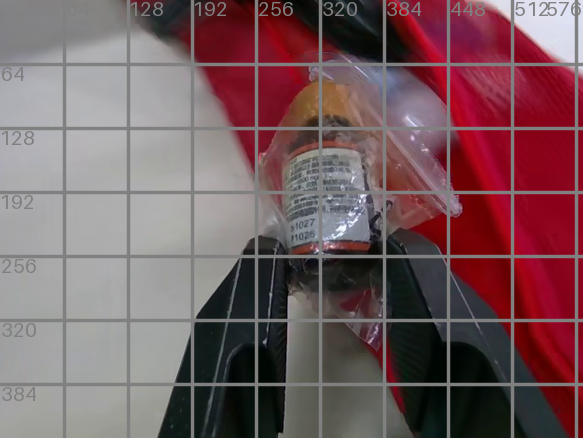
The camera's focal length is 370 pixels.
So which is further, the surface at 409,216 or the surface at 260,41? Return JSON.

{"result": "surface at 260,41"}

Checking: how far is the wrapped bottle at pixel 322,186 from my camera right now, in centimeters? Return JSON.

{"result_cm": 8.5}

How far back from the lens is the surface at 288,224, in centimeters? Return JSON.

{"result_cm": 8.8}

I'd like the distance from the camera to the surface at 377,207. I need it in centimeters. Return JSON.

{"result_cm": 8.6}

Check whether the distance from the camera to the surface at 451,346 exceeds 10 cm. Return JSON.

{"result": false}

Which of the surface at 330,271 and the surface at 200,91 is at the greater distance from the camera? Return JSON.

{"result": "surface at 200,91"}

